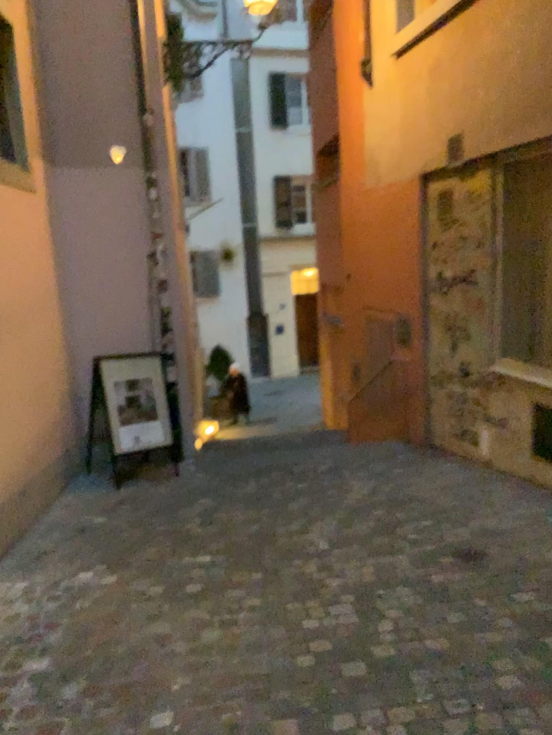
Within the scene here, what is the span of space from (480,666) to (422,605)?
19.9 inches

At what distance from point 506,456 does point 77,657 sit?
3.34 metres

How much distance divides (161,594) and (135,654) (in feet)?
1.77

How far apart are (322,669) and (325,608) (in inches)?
18.6

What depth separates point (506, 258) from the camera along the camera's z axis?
4.82 meters

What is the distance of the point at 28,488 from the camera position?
14.4 ft

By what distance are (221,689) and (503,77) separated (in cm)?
412

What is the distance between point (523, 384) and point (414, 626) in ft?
7.91

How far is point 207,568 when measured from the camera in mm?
3381

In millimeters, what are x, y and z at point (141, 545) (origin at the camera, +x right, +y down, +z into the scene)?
(-821, 1143, 3760)

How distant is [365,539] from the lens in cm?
365

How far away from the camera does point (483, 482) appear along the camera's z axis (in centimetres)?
451

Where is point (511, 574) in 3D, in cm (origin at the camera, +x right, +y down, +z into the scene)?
(116, 105, 300)

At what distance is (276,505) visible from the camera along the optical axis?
14.6 ft

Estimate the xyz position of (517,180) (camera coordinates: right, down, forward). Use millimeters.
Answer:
(1796, -1323, 4535)

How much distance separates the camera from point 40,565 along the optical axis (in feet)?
11.5

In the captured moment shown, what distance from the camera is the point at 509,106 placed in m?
4.20

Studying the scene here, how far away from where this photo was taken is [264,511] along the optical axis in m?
4.35
